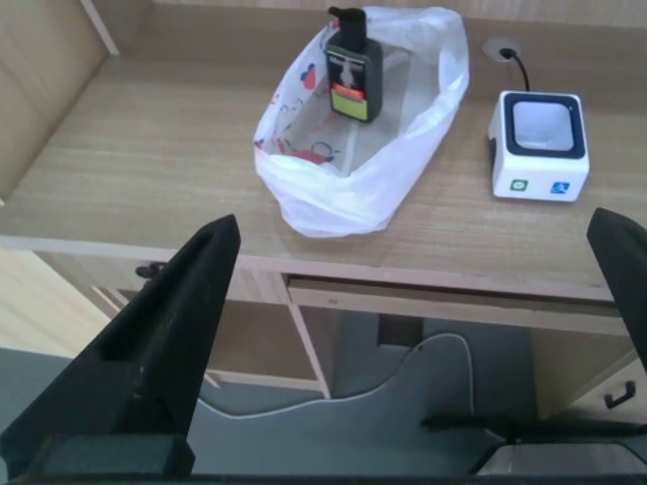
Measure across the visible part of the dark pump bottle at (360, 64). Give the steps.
Real size ≈ 6.4 cm
Opposite edges: (328, 64), (381, 64)
Size in the image = 381 - 328 = 53 px
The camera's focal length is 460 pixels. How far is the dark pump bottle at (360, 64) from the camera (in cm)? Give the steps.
Distance from the camera = focal length × real size / size in the image = 460 × 6.4 / 53 = 55.5 cm
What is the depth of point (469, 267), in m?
0.482
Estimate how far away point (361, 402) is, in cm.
111.1
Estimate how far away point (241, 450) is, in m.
1.059
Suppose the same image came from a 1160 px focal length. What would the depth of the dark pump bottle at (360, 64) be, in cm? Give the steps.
Distance from the camera = focal length × real size / size in the image = 1160 × 6.4 / 53 = 140.1 cm
